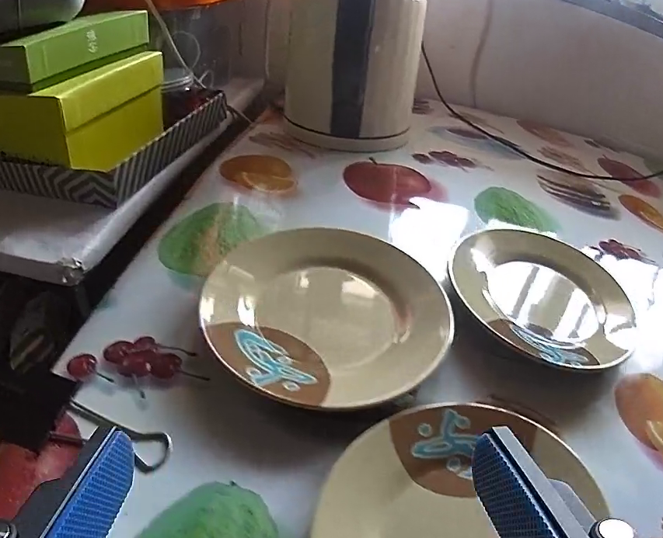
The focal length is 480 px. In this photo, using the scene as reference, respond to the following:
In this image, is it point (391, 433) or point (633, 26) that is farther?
point (633, 26)

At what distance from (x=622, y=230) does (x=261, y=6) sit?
567mm

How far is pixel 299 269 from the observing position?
12.39 inches

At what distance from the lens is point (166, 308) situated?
289 millimetres

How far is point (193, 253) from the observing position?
33.2 cm

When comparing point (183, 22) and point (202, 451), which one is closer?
point (202, 451)

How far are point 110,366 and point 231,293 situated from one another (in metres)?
0.085

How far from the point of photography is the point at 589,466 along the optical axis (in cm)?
22.2

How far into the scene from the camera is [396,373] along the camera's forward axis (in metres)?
0.248

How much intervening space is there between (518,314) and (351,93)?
0.235m

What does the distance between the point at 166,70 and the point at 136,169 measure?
19.4 centimetres

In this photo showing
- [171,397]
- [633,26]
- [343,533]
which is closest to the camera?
[343,533]

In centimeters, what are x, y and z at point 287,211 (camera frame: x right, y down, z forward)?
(-3.6, -4.7, 38.4)

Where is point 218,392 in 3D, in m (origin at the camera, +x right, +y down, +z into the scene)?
(-0.060, 0.066, 0.244)

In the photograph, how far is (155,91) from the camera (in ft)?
1.478

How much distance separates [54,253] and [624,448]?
1.369 feet

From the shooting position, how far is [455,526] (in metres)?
0.191

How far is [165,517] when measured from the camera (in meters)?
0.185

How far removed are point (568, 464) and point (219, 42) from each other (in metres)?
0.647

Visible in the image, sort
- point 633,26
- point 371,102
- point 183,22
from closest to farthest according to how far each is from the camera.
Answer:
point 371,102 → point 183,22 → point 633,26

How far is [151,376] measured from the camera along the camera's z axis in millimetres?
248

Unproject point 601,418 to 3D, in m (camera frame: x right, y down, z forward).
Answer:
(0.167, 0.087, 0.248)

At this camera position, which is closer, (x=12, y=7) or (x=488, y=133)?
(x=12, y=7)
